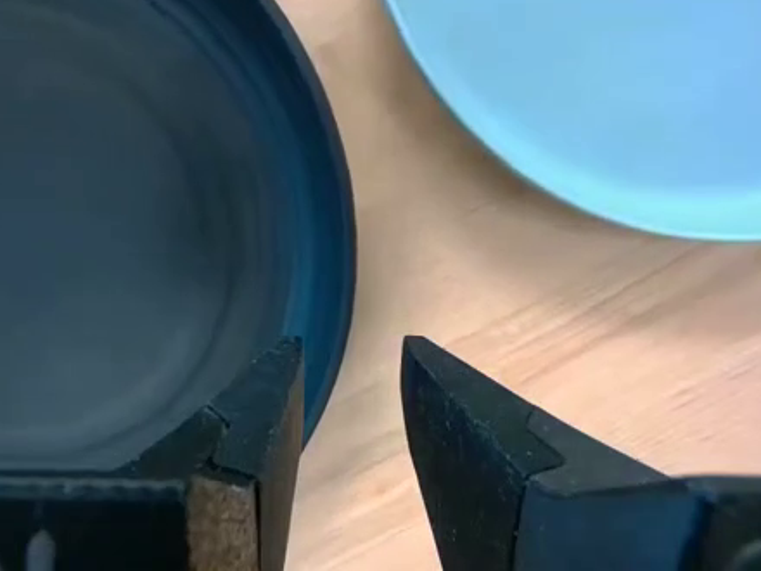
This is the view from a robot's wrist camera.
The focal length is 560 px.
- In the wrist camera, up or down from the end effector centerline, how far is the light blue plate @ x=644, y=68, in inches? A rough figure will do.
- 2 inches up
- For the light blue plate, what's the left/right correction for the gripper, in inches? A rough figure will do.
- 3 inches right
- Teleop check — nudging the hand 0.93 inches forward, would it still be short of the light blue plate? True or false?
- True
